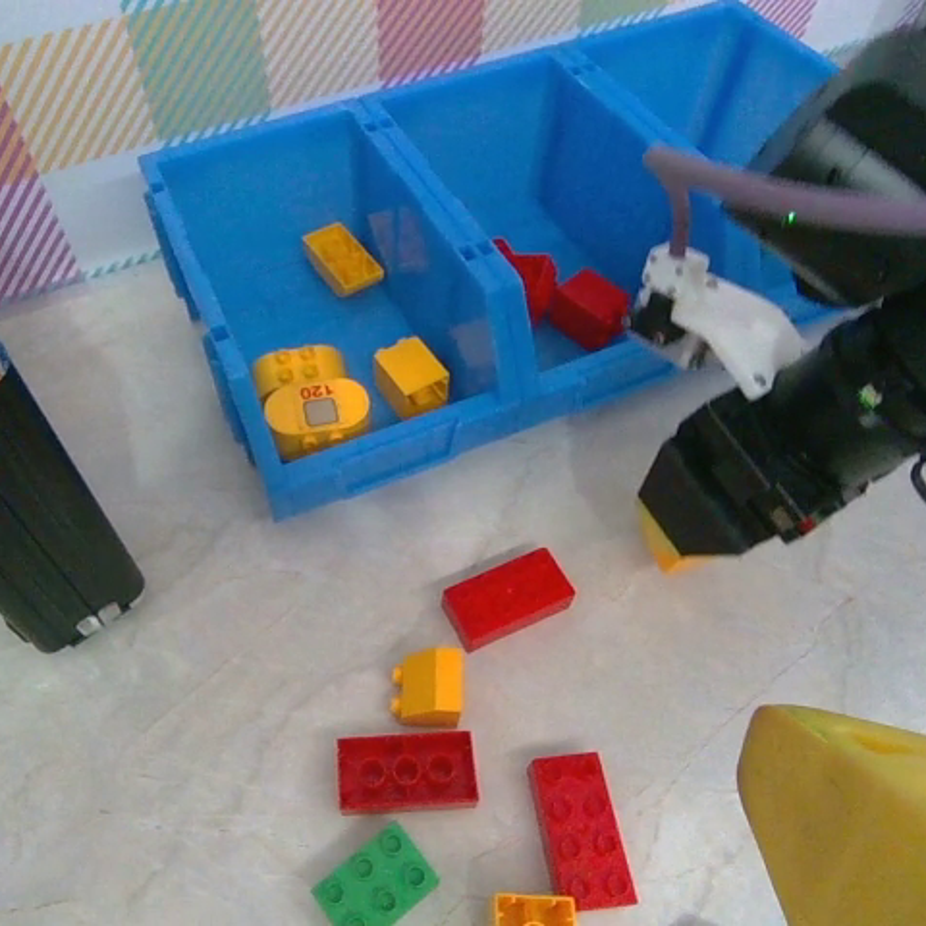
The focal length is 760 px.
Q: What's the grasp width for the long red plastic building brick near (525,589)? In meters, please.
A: approx. 0.03 m
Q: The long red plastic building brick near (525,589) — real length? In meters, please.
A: approx. 0.07 m
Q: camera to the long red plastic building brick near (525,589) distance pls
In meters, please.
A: approx. 0.40 m
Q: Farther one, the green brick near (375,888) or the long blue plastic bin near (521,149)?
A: the long blue plastic bin
